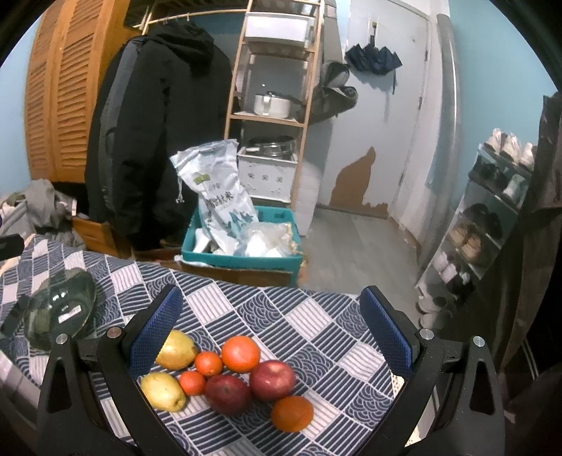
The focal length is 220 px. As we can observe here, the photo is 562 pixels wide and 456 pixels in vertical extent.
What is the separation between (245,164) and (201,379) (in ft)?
2.25

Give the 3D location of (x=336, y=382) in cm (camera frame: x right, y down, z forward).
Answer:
(11.6, 27.7, 30.1)

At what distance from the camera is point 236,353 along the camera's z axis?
0.983 ft

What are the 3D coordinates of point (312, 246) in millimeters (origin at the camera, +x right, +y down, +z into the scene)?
(246, 117, 1297)

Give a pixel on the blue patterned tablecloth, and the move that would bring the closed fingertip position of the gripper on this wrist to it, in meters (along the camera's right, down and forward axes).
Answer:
[315,333], offset (0.088, 0.180, 0.265)

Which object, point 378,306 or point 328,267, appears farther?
point 328,267

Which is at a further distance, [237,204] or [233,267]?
[237,204]

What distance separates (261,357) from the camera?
343 millimetres

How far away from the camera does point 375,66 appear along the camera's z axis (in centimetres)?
101.5

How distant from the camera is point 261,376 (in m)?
0.26

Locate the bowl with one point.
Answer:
[60, 314]

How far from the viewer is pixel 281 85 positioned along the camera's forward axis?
0.88m

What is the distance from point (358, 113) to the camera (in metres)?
1.32

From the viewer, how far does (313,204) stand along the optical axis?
1.21 meters

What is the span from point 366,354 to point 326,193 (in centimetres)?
147.0

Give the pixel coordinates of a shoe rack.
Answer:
(491,210)

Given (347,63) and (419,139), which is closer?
(347,63)

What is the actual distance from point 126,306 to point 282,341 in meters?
0.32

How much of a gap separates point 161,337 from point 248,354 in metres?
0.27

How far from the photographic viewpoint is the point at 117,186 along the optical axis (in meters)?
0.55
